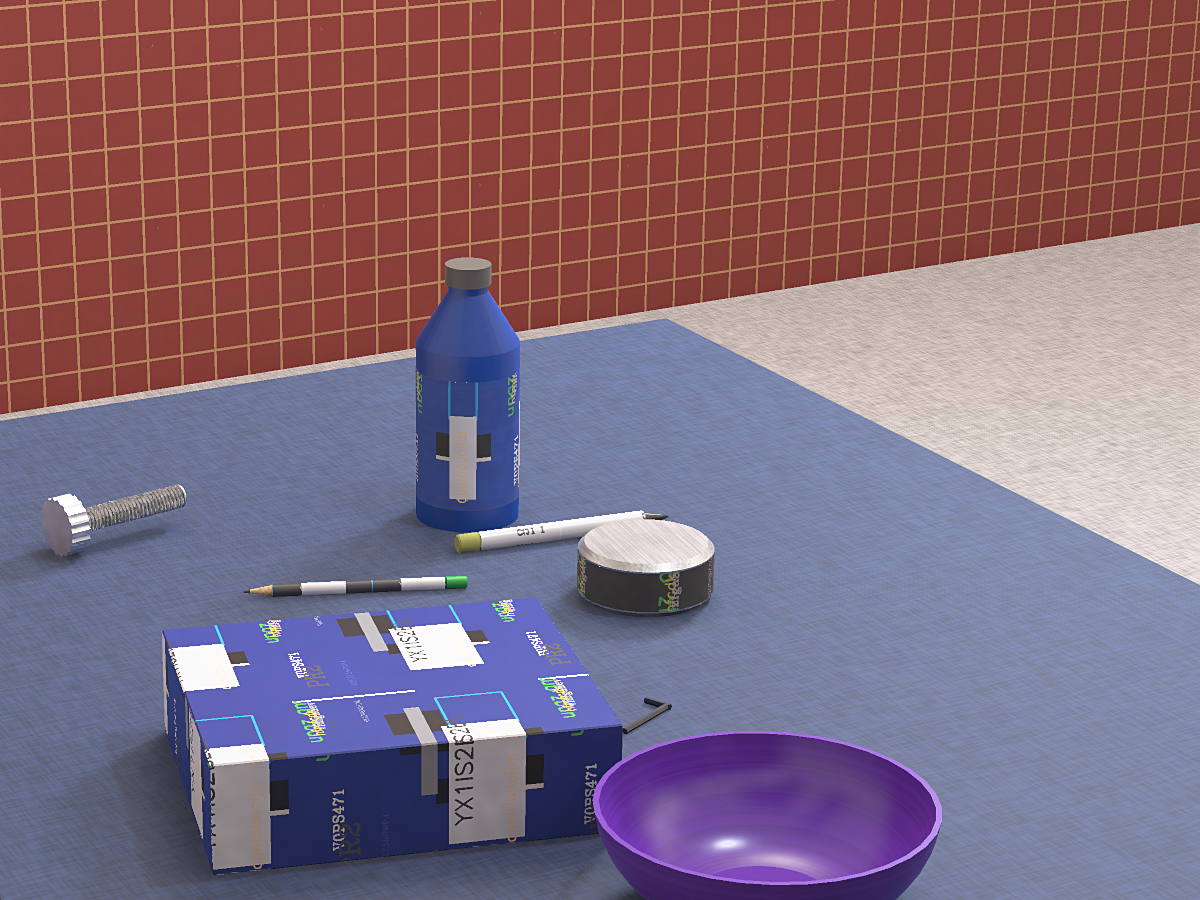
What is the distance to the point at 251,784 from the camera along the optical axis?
5.015ft

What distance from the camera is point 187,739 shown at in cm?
160.3

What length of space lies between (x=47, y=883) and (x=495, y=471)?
1.800ft

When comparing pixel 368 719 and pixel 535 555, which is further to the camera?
pixel 535 555

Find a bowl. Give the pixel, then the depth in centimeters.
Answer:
[766,819], 157.3 centimeters

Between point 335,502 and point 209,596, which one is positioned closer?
point 209,596

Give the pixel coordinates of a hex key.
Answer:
(650,715)

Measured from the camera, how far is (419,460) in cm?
200.7

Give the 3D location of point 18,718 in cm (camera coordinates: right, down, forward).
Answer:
(-32.6, 15.1, 171.5)

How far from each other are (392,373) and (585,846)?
80.0 centimetres

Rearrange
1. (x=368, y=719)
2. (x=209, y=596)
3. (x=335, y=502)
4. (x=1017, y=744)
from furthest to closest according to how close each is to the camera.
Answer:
(x=335, y=502)
(x=209, y=596)
(x=1017, y=744)
(x=368, y=719)

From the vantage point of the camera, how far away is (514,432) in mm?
2001

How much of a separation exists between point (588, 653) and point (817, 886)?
1.361 feet

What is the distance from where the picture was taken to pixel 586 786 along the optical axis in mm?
1580

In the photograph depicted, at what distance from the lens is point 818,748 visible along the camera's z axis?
1.575 metres

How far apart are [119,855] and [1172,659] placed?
2.126 feet

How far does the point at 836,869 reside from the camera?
1545 mm

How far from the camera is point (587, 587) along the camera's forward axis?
188.1 cm

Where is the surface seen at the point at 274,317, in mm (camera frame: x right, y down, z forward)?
(-521, -212, 4892)
